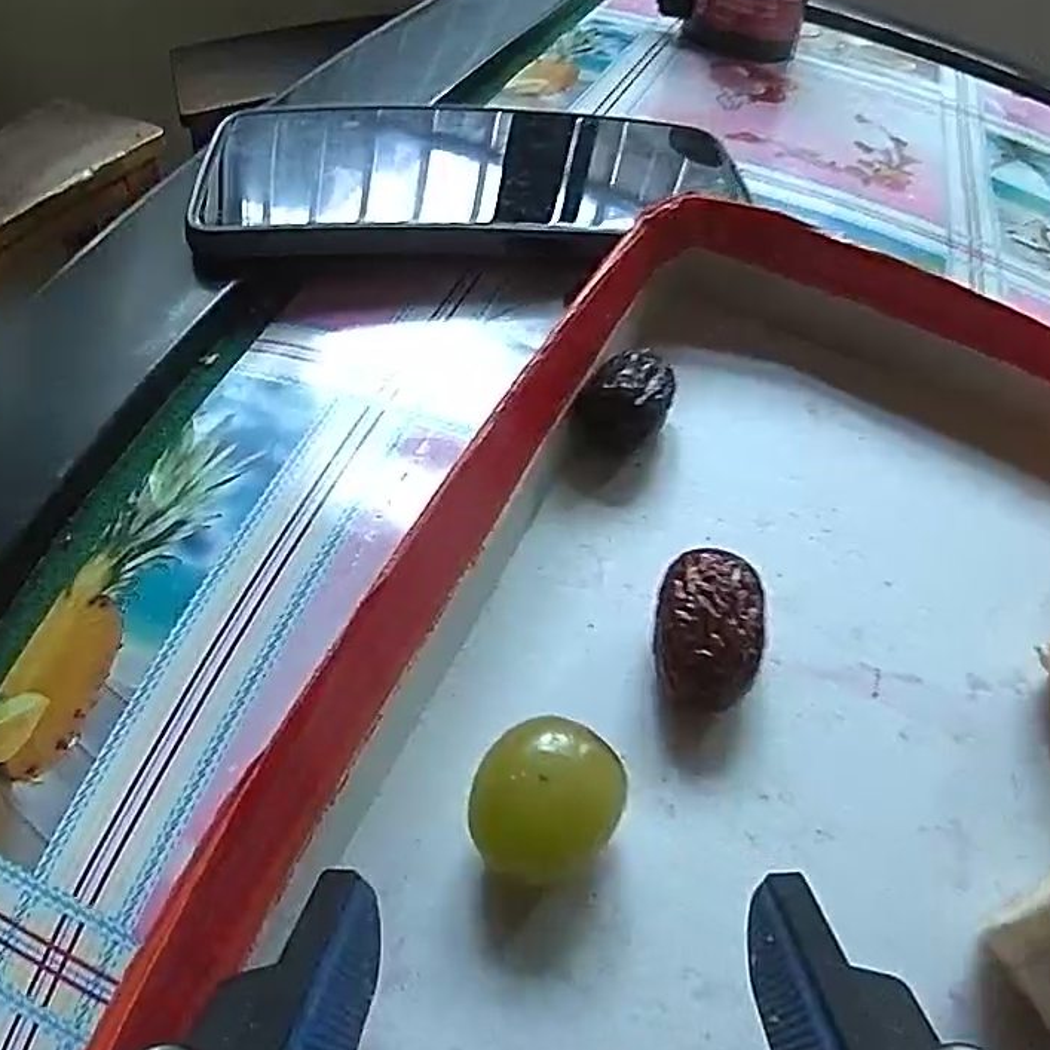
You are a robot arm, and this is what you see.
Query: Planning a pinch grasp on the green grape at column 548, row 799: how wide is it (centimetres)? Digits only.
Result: 2.3
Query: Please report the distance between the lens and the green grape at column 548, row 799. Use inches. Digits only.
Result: 5.3
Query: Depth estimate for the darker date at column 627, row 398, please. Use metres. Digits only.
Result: 0.188
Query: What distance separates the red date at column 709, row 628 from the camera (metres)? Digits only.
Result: 0.156
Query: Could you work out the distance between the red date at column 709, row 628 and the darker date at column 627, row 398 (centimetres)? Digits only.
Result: 6.0
